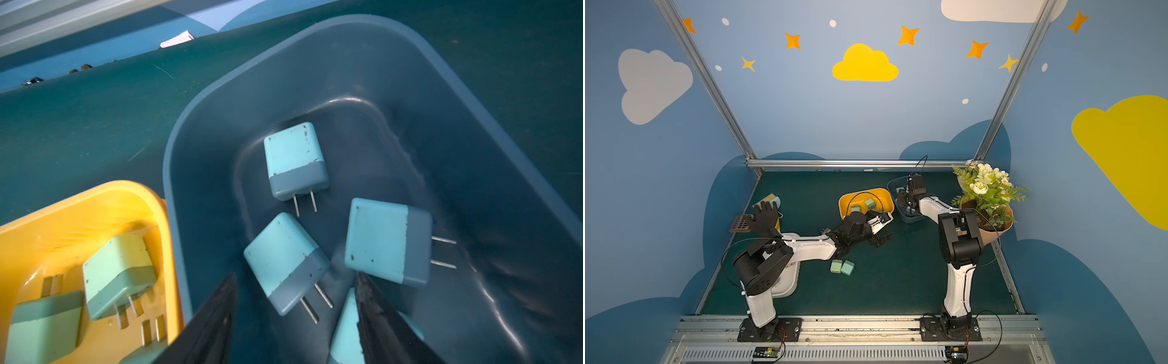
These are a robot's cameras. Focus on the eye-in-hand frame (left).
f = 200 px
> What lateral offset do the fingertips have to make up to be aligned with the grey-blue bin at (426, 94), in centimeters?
Right 7.1 centimeters.
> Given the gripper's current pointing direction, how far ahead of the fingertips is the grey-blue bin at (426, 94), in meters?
0.061 meters.
